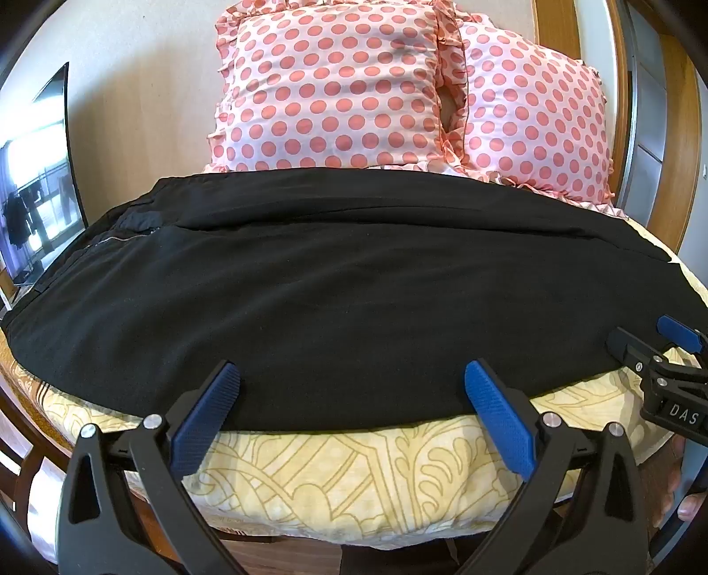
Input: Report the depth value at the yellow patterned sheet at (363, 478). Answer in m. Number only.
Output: 0.078
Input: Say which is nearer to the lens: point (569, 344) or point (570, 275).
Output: point (569, 344)
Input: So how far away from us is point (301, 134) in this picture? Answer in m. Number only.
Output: 0.399
